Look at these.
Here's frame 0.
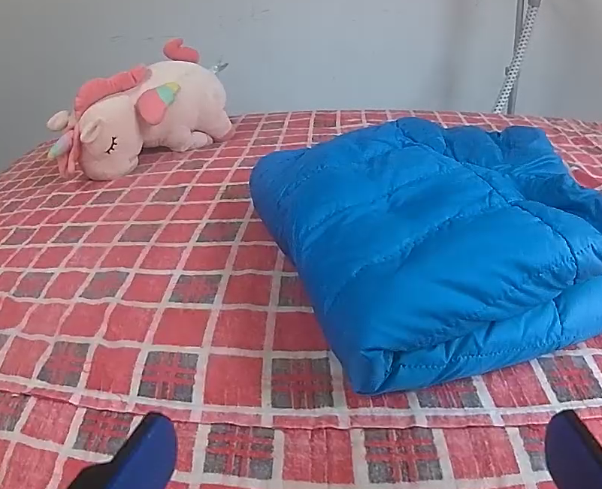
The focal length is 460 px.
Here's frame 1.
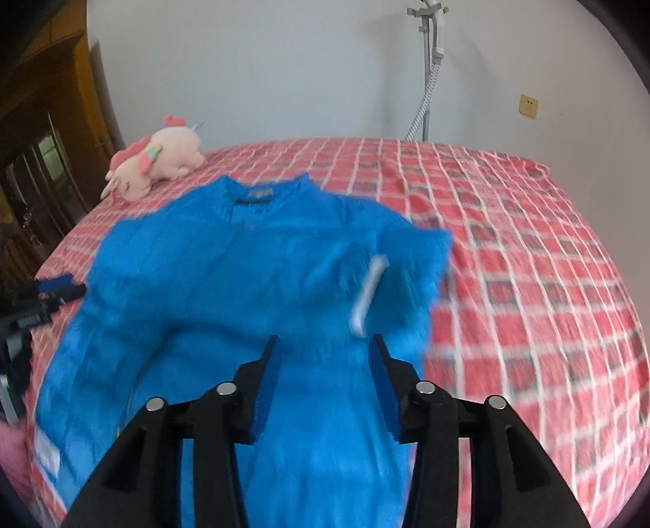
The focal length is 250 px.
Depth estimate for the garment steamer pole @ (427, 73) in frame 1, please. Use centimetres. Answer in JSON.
{"answer_cm": 55.6}
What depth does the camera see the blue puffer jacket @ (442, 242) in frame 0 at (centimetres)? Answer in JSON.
{"answer_cm": 26.7}
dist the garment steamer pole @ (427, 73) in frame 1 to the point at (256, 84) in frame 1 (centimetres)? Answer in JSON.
{"answer_cm": 71.3}
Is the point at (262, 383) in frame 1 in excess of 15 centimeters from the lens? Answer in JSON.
{"answer": false}
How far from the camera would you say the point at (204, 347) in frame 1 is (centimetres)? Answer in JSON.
{"answer_cm": 19.1}
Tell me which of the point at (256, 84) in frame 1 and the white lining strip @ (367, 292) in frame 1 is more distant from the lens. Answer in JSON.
{"answer": "point at (256, 84) in frame 1"}
